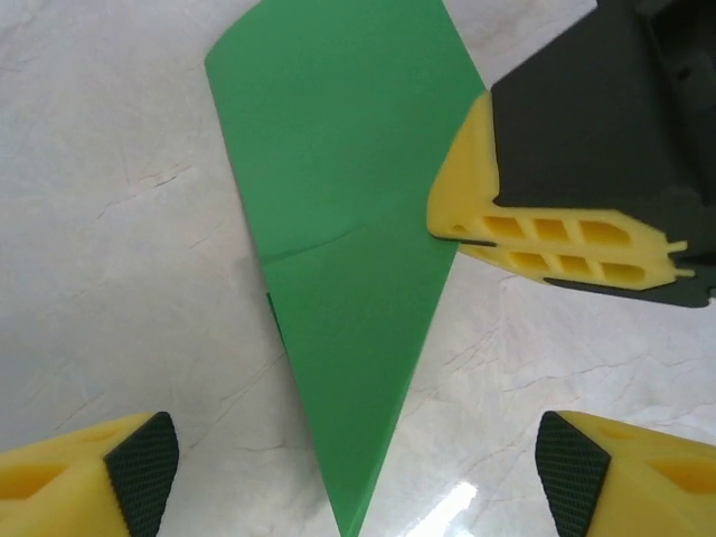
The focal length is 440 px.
Query: I'm trying to aim at the paper plane at [341, 224] — tell me the sideways and up/down shift.
Result: left 0.004 m, then up 0.017 m
Query: Report the distance the paper plane at [341, 224] lies ahead of the fingertips along the gripper's heading.
Result: 0.085 m
